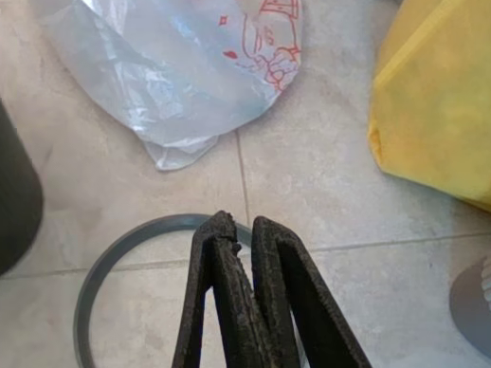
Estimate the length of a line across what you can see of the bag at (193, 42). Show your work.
True size ≈ 27.3 cm
Endpoints: (52, 42), (300, 42)
Apparent size = 300 - 52 = 248 px
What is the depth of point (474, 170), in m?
0.578
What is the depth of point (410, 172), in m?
0.641
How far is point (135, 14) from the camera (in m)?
0.596
